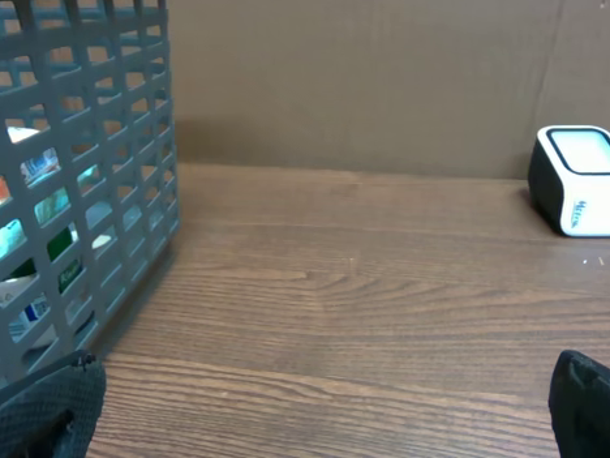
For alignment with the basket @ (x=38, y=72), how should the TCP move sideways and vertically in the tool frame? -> left: 140 millimetres; up: 49 millimetres
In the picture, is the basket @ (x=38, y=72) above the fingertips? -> yes
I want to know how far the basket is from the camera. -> 208 millimetres
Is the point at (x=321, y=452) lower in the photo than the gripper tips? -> yes
